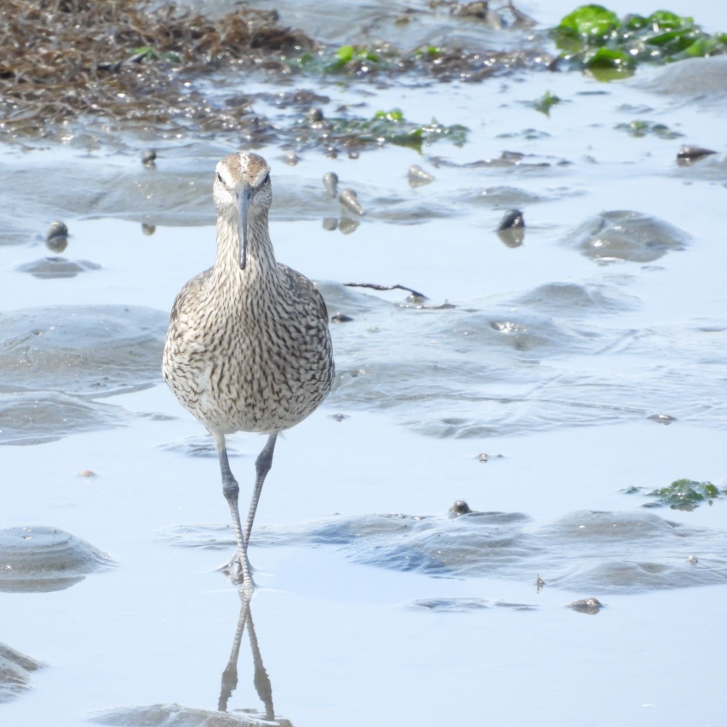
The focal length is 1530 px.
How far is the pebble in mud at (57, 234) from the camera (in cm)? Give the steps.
Endpoints: (57, 220), (57, 252)
True size ≈ 23.0 cm
Apparent size = 252 - 220 = 32 px
Depth = focal length · true size / apparent size = 1530 · 23.0 / 32 = 1099.7 cm
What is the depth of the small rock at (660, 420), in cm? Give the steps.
Endpoints: (649, 415), (673, 421)
True size ≈ 13.6 cm
Apparent size = √((673 - 649)² + (421 - 415)²) = 25 px
Depth = focal length · true size / apparent size = 1530 · 13.6 / 25 = 832.3 cm
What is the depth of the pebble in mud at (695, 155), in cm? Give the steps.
Endpoints: (676, 156), (716, 152)
True size ≈ 33.6 cm
Apparent size = √((716 - 676)² + (156 - 152)²) = 40 px
Depth = focal length · true size / apparent size = 1530 · 33.6 / 40 = 1285.2 cm
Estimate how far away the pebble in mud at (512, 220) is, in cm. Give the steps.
Endpoints: (498, 226), (525, 226)
True size ≈ 19.7 cm
Apparent size = 525 - 498 = 27 px
Depth = focal length · true size / apparent size = 1530 · 19.7 / 27 = 1116.3 cm
